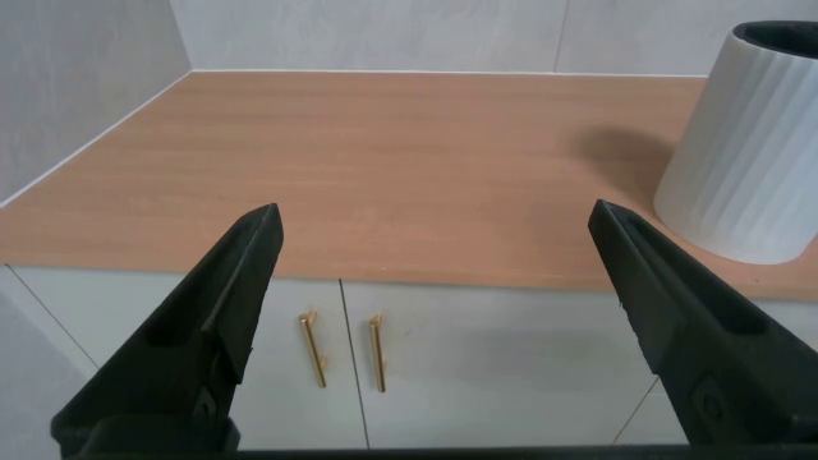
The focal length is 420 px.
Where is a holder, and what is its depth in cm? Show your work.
Position in the image: (748, 141)
Edges: (735, 27), (735, 260)
Span in the image = 260 - 27 = 233 px
Actual span ~ 22.3 cm
Depth = focal length * actual span / span in the image = 420 * 22.3 / 233 = 40.2 cm
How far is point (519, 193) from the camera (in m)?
0.520
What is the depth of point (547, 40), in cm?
83.4
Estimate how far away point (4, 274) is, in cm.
47.8
